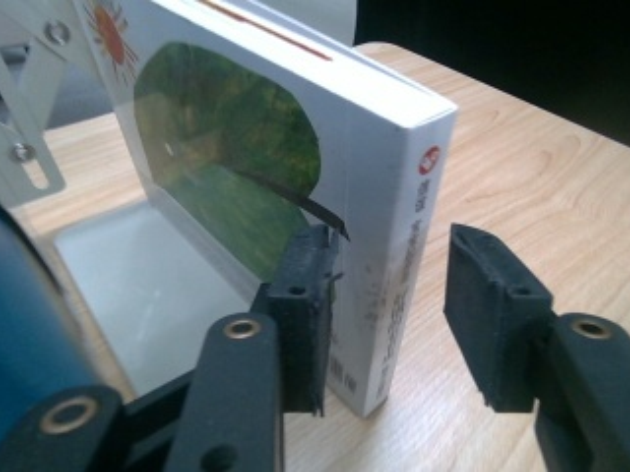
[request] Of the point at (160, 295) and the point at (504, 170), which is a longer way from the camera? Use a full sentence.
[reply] Between the point at (160, 295) and the point at (504, 170), the more distant from the lens is the point at (504, 170).
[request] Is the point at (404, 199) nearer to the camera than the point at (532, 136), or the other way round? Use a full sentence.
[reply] In the comparison between the point at (532, 136) and the point at (404, 199), the closer to the camera is the point at (404, 199).
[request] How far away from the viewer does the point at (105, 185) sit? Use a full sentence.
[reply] The estimated depth of the point at (105, 185) from the camera is 27.3 centimetres.
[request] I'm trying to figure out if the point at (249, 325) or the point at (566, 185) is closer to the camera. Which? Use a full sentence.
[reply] From the camera's viewpoint, the closer of the point at (249, 325) and the point at (566, 185) is the point at (249, 325).
